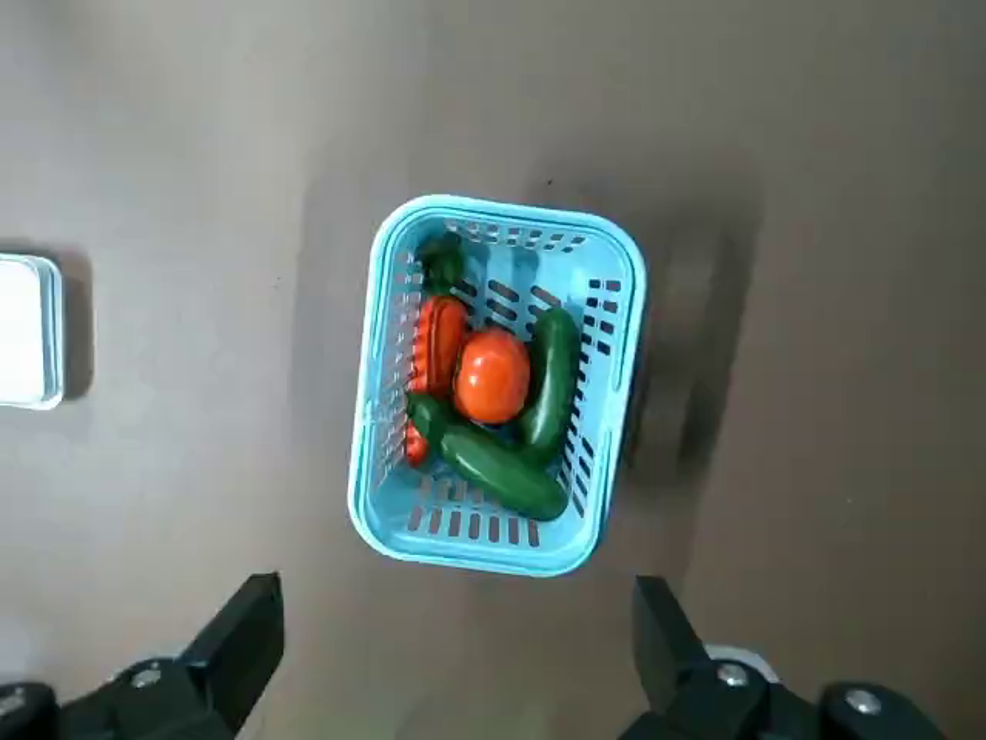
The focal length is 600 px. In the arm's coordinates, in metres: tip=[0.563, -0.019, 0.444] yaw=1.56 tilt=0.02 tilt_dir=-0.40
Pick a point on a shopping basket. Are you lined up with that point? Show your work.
Shopping basket: pixel (496, 548)
Where the gripper would land: (490, 378)
Gap right in the image ≈ 0.005 m
Gap up in the image ≈ -0.126 m
Image right, in the arm's axes = (cos(yaw), sin(yaw)) = (cos(1.56), sin(1.56)) = (0.011, 1.000)
Image up, in the arm's axes = (-sin(yaw), cos(yaw)) = (-1.000, 0.011)
Move = gap right × image right + gap up × image up = 0.005 × (0.011, 1.000) + (-0.126) × (-1.000, 0.011) = (0.126, 0.004) m
New position = tip + move = (0.563, -0.019) + (0.126, 0.004) = (0.689, -0.015) m
Length of the move = √(0.126² + 0.004²) = 0.126 m
Lined up (within 0.02 m)? 0.126 ≥ 0.02, so no
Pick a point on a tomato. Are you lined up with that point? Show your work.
Tomato: pixel (493, 378)
Where the gripper would land: (490, 378)
Gap right in the image ≈ 0.003 m
Gap up in the image ≈ 0.000 m
Image right, in the arm's axes = (cos(yaw), sin(yaw)) = (cos(1.56), sin(1.56)) = (0.011, 1.000)
Image up, in the arm's axes = (-sin(yaw), cos(yaw)) = (-1.000, 0.011)
Move = gap right × image right + gap up × image up = 0.003 × (0.011, 1.000) + 0.000 × (-1.000, 0.011) = (0.000, 0.003) m
New position = tip + move = (0.563, -0.019) + (0.000, 0.003) = (0.563, -0.016) m
Length of the move = √(0.000² + 0.003²) = 0.003 m
Lined up (within 0.02 m)? 0.003 < 0.02, so yes
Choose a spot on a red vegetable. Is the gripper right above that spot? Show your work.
Red vegetable: pixel (435, 349)
Where the gripper would land: (490, 378)
Gap right in the image ≈ -0.050 m
Gap up in the image ≈ 0.022 m
Image right, in the arm's axes = (cos(yaw), sin(yaw)) = (cos(1.56), sin(1.56)) = (0.011, 1.000)
Image up, in the arm's axes = (-sin(yaw), cos(yaw)) = (-1.000, 0.011)
Move = gap right × image right + gap up × image up = -0.050 × (0.011, 1.000) + 0.022 × (-1.000, 0.011) = (-0.023, -0.050) m
New position = tip + move = (0.563, -0.019) + (-0.023, -0.050) = (0.540, -0.069) m
Length of the move = √((-0.023)² + (-0.050)²) = 0.055 m
Lined up (within 0.02 m)? 0.055 ≥ 0.02, so no
